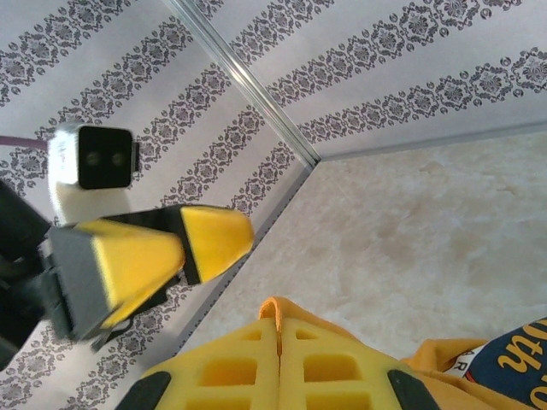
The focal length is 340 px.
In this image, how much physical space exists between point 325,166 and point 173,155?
0.38 metres

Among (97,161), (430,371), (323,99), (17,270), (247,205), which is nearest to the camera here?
(97,161)

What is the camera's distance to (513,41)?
0.46 meters

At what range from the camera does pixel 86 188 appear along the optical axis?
213 millimetres

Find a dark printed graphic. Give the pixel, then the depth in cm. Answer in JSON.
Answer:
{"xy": [521, 360], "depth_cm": 25.4}

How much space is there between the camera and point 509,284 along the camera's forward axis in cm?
36.5

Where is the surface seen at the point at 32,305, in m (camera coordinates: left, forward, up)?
(0.182, 0.251, -0.073)

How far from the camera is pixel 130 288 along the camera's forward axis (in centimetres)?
15.4

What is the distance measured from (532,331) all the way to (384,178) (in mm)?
421

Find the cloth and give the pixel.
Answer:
(272, 306)

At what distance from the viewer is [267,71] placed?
0.81 m

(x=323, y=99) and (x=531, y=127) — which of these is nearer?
(x=531, y=127)

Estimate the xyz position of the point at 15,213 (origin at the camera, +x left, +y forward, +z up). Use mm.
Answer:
(183, 236, -3)

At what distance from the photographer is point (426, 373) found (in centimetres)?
27.5

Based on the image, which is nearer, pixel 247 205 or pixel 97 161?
pixel 97 161

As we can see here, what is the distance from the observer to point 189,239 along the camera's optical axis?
9.46 inches

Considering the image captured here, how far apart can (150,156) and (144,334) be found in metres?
0.41

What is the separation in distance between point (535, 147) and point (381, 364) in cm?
54.1

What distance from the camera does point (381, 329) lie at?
436 millimetres
